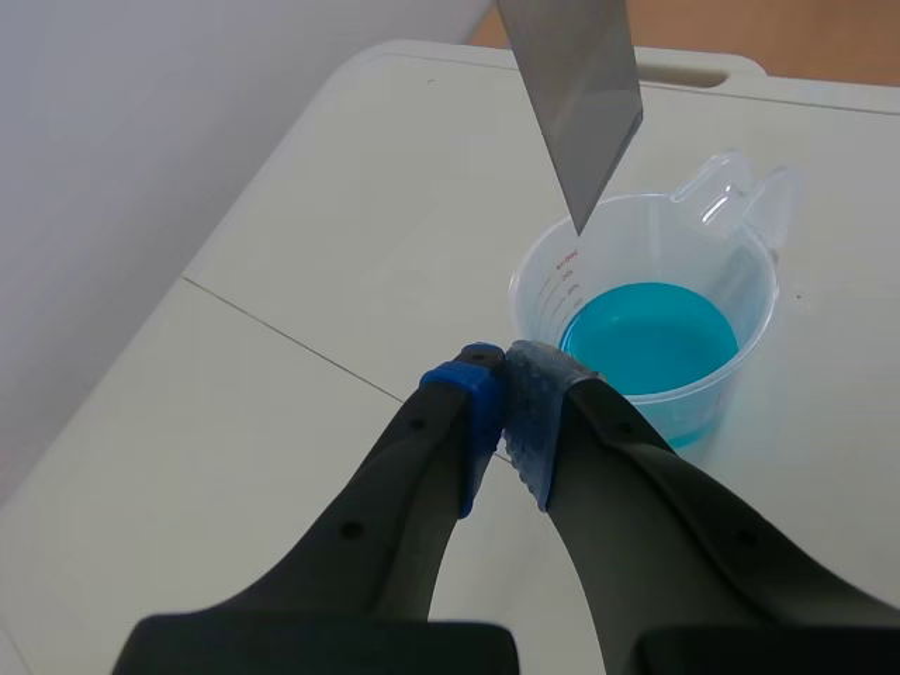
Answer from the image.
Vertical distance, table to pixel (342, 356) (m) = 0.000
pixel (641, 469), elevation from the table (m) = 0.184
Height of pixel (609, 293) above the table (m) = 0.027
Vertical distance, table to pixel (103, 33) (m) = 0.101
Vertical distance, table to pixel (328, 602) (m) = 0.211
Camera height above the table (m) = 0.267
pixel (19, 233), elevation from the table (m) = 0.056
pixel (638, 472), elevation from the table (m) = 0.184
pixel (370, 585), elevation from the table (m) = 0.208
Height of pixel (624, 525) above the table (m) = 0.177
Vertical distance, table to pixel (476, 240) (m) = 0.000
